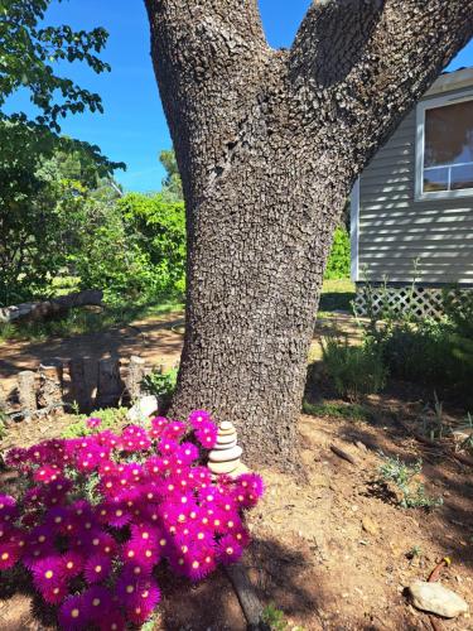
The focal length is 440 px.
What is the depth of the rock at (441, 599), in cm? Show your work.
Endpoints: (407, 590), (468, 607)
Real size ≈ 23.6 cm
Size in pixels = √((468 - 407)² + (607 - 590)²) = 63 px
Depth = focal length · real size / size in pixels = 440 · 23.6 / 63 = 164.8 cm
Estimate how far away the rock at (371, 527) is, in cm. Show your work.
Endpoints: (361, 520), (379, 533)
Real size ≈ 10.4 cm
Size in pixels = √((379 - 361)² + (533 - 520)²) = 22 px
Depth = focal length · real size / size in pixels = 440 · 10.4 / 22 = 208.0 cm
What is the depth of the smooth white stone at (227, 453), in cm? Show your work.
Endpoints: (208, 456), (242, 451)
Real size ≈ 17.3 cm
Size in pixels = √((242 - 208)² + (456 - 451)²) = 34 px
Depth = focal length · real size / size in pixels = 440 · 17.3 / 34 = 223.9 cm
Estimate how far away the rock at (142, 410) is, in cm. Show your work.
Endpoints: (129, 421), (156, 397)
Real size ≈ 23.8 cm
Size in pixels = √((156 - 129)² + (421 - 397)²) = 36 px
Depth = focal length · real size / size in pixels = 440 · 23.8 / 36 = 290.9 cm
